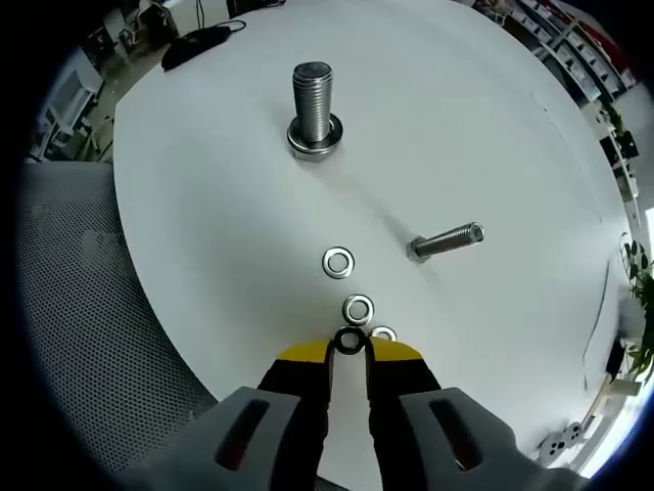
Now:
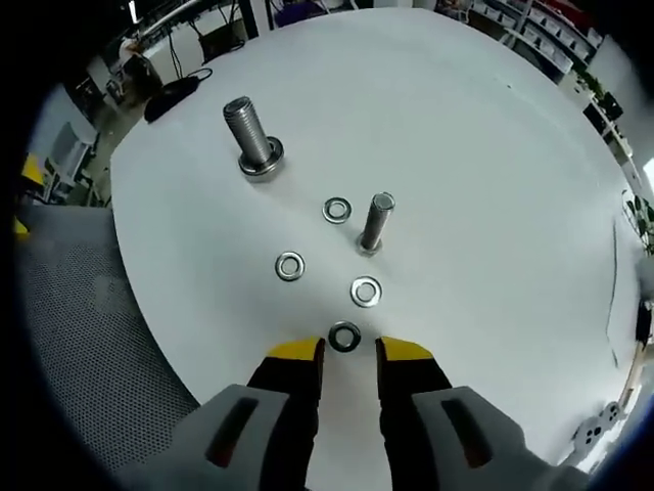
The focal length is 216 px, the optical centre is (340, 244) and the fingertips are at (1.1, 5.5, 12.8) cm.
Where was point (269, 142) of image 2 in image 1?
[329, 120]
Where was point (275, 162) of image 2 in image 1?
[333, 144]
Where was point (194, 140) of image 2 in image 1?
[222, 97]
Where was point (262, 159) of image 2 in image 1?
[317, 137]
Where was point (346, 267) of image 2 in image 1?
[396, 272]
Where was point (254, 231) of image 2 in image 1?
[298, 218]
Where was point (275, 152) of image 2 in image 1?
[333, 133]
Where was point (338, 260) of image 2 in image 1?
[388, 263]
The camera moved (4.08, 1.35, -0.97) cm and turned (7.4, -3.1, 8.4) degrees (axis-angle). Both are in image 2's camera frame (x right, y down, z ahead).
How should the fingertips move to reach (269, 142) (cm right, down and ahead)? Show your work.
In image 1: (329, 120)
Lens distortion: too large to triangulate
Estimated depth ~ 14.6 cm
Right of the camera ~ -5.5 cm
Down from the camera ~ -7.8 cm
From the fingertips = (right, down, depth) - fingertips = (-5.5, -7.8, 14.6) - (1.1, 5.5, 12.8) = (-6.6, -13.3, 1.8) cm
Would closing now pinch that exact spot? no
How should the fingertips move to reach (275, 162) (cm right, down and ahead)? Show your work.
In image 1: (333, 144)
Lens distortion: small
Without the rotation = (333, 144) rotated by (-7.4, 3.1, -8.4) degrees = (333, 177)
Shift in x = 333 - 275 = 58 px
Pixels from centre = 333 - 340 = -7 px
Depth = (focal length * move right - pixels from centre * move ahead) / shift = (216 * 4.08 - (-7) * (-0.97)) / 58 = (881.28 - 6.79) / 58 = 874.49 / 58 = 15.1 cm
Right of the camera ~ -5.0 cm
Down from the camera ~ -6.3 cm
From the fingertips = (right, down, depth) - fingertips = (-5.0, -6.3, 15.1) - (1.1, 5.5, 12.8) = (-6.1, -11.8, 2.3) cm
Would closing now pinch that exact spot? no
